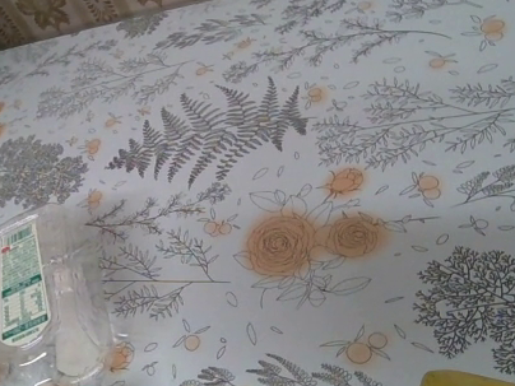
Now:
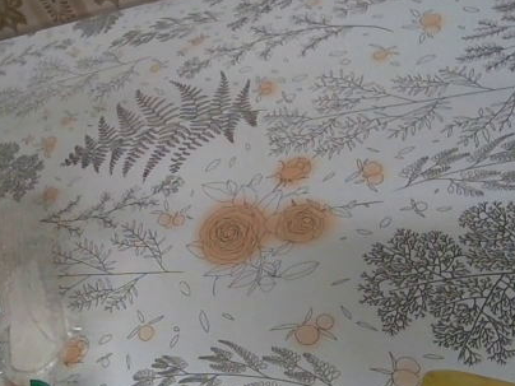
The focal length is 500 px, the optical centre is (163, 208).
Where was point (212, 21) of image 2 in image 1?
[259, 23]
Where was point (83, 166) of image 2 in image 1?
[128, 170]
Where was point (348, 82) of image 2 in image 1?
[403, 90]
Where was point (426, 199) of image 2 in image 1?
[486, 216]
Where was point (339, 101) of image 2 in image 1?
[393, 110]
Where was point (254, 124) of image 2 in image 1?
[303, 132]
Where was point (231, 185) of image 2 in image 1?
[279, 194]
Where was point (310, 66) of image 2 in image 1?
[362, 73]
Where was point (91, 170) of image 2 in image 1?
[135, 174]
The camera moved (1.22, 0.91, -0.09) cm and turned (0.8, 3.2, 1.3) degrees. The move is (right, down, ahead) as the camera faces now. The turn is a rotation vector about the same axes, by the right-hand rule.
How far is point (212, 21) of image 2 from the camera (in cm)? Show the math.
In image 1: (259, 23)
Lens distortion: small
Without the rotation = (259, 23) rotated by (-0.8, -3.2, -1.3) degrees = (226, 31)
Shift in x = 226 - 212 = 14 px
Pixels from centre = 226 - 163 = 63 px
Depth = (focal length · move right - pixels from centre · move ahead) / shift = (500 · 1.22 - 63 · (-0.09)) / 14 = (610 - (-5.67)) / 14 = 615.67 / 14 = 44.0 cm
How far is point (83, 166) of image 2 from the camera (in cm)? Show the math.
In image 1: (128, 170)
Lens distortion: small
Without the rotation = (128, 170) rotated by (-0.8, -3.2, -1.3) degrees = (99, 178)
Shift in x = 99 - 83 = 16 px
Pixels from centre = 99 - 163 = -64 px
Depth = (focal length · move right - pixels from centre · move ahead) / shift = (500 · 1.22 - (-64) · (-0.09)) / 16 = (610 - 5.76) / 16 = 604.24 / 16 = 37.8 cm
